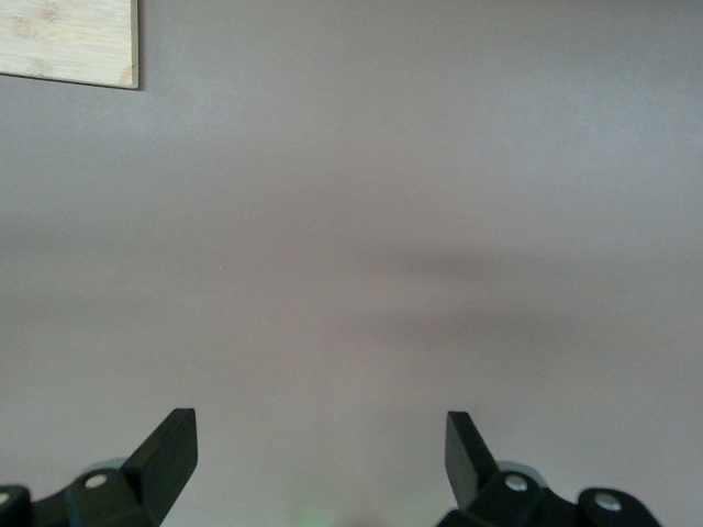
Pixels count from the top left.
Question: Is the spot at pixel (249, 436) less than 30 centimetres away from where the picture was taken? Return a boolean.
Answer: false

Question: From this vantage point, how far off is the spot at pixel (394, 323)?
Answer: about 58.9 centimetres

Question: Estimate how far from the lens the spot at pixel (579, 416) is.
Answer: about 64.9 centimetres

